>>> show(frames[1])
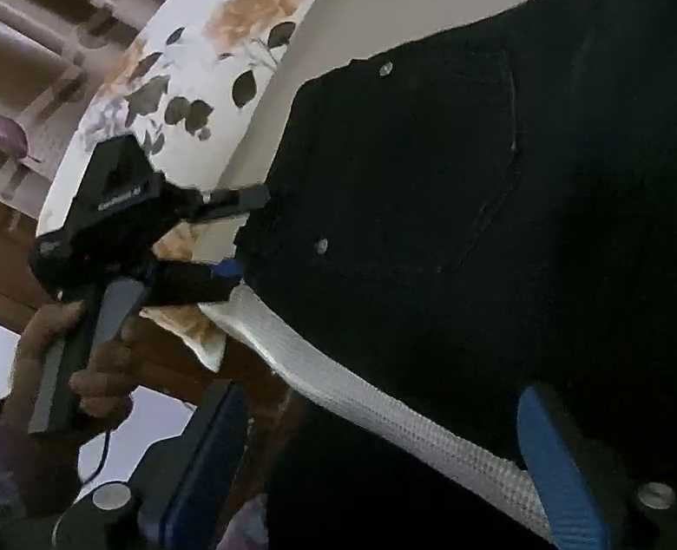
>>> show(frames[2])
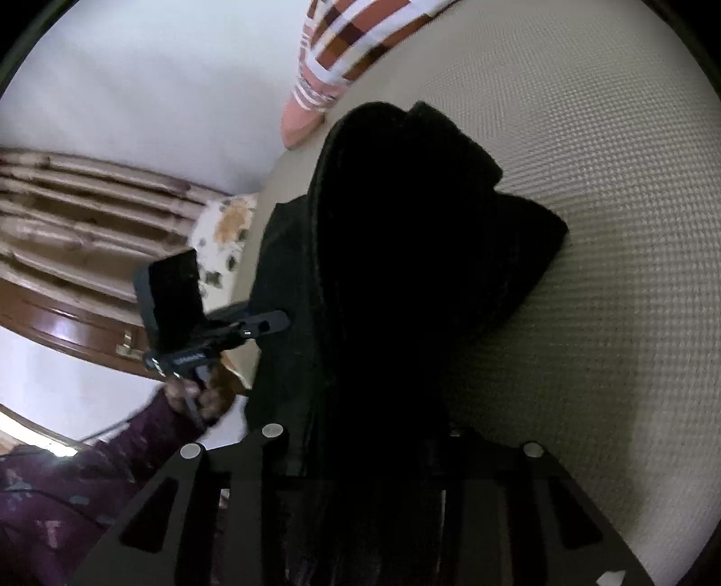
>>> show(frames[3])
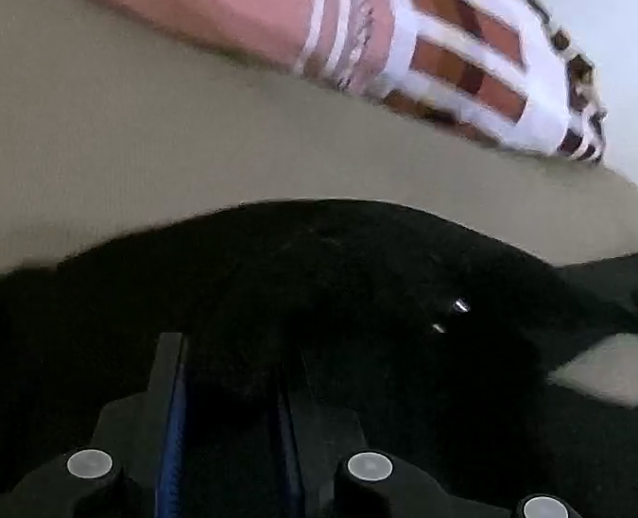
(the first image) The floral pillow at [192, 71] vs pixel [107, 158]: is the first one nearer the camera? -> No.
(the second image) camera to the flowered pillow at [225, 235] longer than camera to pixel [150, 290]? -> Yes.
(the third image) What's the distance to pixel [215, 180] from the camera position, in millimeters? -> 358 mm.
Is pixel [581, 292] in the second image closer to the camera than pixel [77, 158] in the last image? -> Yes.
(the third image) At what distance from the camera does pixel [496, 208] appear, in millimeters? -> 528 mm.
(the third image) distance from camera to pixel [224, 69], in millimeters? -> 440 mm.
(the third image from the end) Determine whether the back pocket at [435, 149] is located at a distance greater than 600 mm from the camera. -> No.
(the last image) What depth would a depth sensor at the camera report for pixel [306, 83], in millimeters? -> 472 mm.
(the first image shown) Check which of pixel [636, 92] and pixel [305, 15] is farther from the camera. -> Pixel [305, 15].
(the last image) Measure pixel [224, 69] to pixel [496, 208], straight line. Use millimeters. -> 279 mm.
